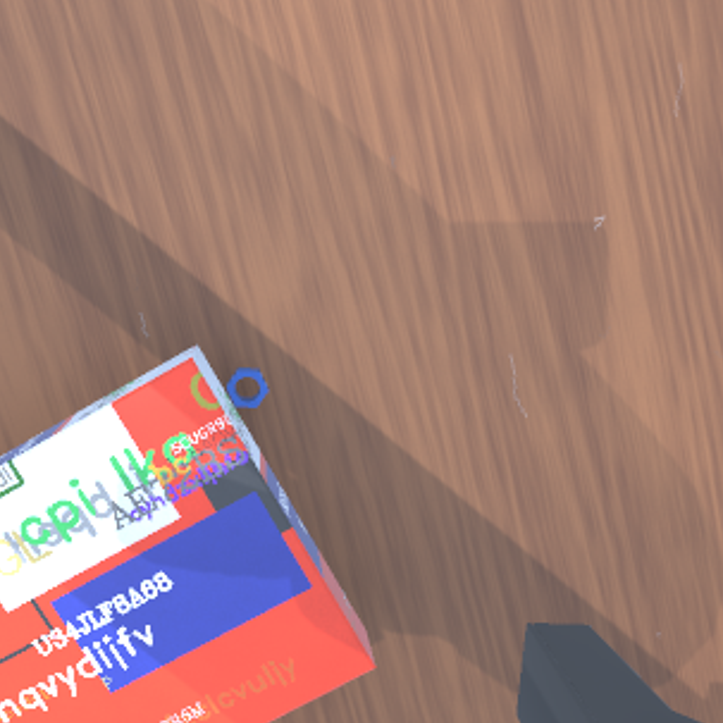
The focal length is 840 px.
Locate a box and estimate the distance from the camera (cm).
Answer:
(122,592), 20.4 cm

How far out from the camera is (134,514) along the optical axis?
7.90 inches

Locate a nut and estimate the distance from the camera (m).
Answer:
(254,399), 0.217 m

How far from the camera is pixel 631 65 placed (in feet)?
0.722

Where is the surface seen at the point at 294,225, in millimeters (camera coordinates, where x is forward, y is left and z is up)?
(216, 18, 35)

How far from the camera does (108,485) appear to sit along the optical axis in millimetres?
199

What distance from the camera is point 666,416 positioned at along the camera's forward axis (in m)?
0.237

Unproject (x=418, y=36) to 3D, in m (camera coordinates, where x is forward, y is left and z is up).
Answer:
(0.212, -0.013, 0.080)

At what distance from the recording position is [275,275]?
0.712ft

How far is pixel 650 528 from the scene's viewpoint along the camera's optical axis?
243 millimetres

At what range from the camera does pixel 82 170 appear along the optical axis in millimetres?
206

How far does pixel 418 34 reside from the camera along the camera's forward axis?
8.34 inches

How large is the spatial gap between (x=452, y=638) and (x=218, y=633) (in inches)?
2.76
